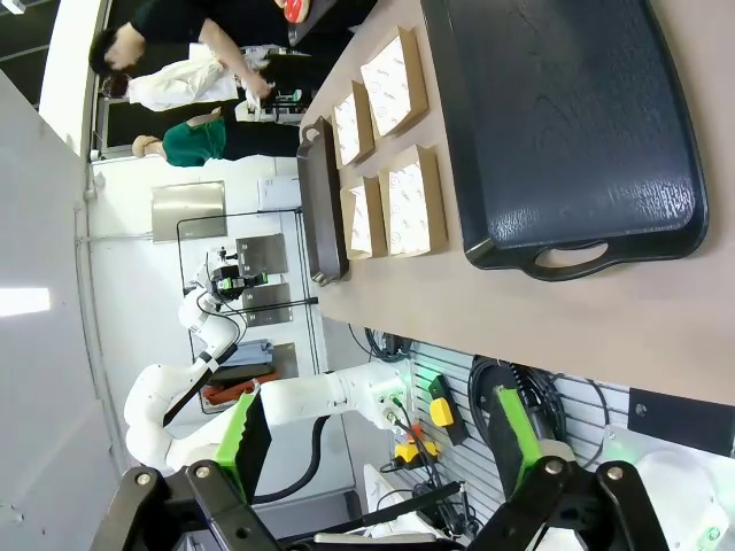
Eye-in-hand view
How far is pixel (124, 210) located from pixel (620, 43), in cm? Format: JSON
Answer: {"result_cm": 421.2}
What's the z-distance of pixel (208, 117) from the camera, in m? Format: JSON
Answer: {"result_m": 2.428}
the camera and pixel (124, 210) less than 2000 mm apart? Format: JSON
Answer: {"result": false}
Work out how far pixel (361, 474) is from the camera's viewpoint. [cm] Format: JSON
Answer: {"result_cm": 419.6}
